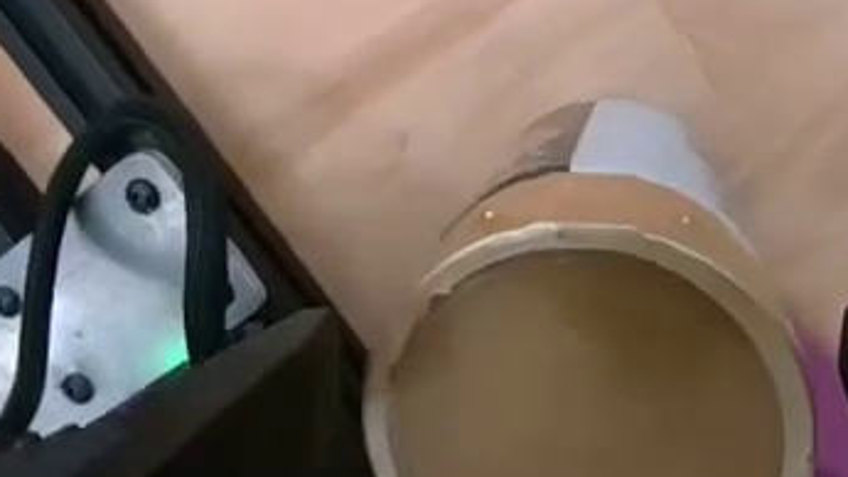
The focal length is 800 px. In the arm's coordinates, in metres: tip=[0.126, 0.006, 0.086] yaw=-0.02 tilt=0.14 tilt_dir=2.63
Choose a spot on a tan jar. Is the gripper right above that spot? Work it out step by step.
Tan jar: at (586, 387)
Going straight down, the gripper lands at: (578, 348)
Error right in the picture: about 0.001 m
Error up in the picture: about -0.003 m
Picture right, in the arm's axes = (cos(yaw), sin(yaw)) = (cos(-0.02), sin(-0.02)) = (1.000, -0.020)
Picture up, in the arm's axes = (-sin(yaw), cos(yaw)) = (0.020, 1.000)
Move = error right * picture right + error up * picture up = 0.001 * (1.000, -0.020) + (-0.003) * (0.020, 1.000) = (0.001, -0.003) m
Target = tip + move = (0.126, 0.006) + (0.001, -0.003) = (0.127, 0.003) m
Length of the move = sqrt(0.001^2 + (-0.003)^2) = 0.003 m
Lined up (within 0.02 m)? 0.003 < 0.02, so yes
